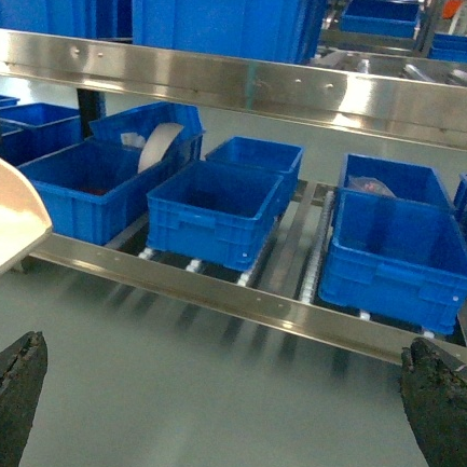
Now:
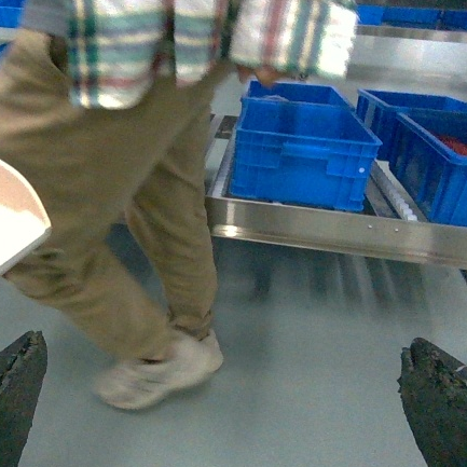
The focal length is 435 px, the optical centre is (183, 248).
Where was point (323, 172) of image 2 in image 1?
[415, 294]
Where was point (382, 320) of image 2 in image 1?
hidden
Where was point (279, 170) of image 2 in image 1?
[371, 286]
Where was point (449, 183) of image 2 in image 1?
out of view
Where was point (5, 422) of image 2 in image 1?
on the gripper
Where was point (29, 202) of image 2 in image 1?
moved
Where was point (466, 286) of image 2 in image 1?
out of view
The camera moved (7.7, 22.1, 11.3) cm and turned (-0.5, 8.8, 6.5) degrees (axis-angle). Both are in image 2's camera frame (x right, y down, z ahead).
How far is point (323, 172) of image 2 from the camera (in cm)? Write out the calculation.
Match in image 1: (415, 294)
Lens distortion: small
With the camera's turn undone = (415, 294) rotated by (0.5, -8.8, -6.5) degrees = (338, 266)
Disparity in y = 266 - 172 = 94 px
Pixels from centre = 266 - 248 = 18 px
Depth = (focal length * move down - pixels from centre * move ahead) / disparity = (435 * 22.1 - 18 * 11.3) / 94 = (9613.5 - 203.4) / 94 = 9410.1 / 94 = 100.1 cm
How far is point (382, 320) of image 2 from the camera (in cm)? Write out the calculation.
Match in image 1: hidden, so can't triangulate
Depth by eye ~ 120.1 cm
